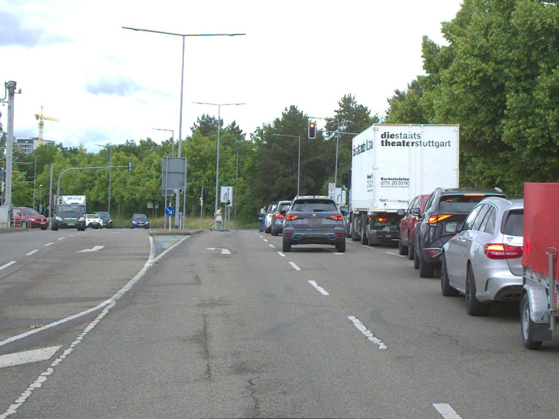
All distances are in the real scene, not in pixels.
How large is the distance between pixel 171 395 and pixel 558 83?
35.3 meters

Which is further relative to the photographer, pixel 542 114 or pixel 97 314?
pixel 542 114

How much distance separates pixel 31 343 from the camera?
38.3 feet

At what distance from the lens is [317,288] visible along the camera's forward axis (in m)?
18.8

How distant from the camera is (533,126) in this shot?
141 ft

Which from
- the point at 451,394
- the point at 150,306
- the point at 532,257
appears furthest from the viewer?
the point at 150,306

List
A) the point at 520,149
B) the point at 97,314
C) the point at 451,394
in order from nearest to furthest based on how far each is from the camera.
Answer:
the point at 451,394 < the point at 97,314 < the point at 520,149

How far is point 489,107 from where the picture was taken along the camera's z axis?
1808 inches

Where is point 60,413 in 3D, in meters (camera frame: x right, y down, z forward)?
(-1.50, 1.39, 8.18)

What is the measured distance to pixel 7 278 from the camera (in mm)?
19978

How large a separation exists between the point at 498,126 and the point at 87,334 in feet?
114

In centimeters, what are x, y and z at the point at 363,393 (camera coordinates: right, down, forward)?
(63, 138, 903)

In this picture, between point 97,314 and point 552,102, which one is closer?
point 97,314

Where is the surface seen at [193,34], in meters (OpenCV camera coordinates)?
(-4.90, -9.91, 68.27)

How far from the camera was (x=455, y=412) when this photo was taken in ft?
27.4

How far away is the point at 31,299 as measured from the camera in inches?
632

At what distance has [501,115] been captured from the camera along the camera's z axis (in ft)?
148

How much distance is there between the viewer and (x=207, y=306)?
50.5ft

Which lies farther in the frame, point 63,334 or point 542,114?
point 542,114

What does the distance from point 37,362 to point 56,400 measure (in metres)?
1.90

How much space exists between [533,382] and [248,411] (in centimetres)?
265

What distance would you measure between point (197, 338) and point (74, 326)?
5.75ft

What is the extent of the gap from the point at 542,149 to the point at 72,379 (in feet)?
117
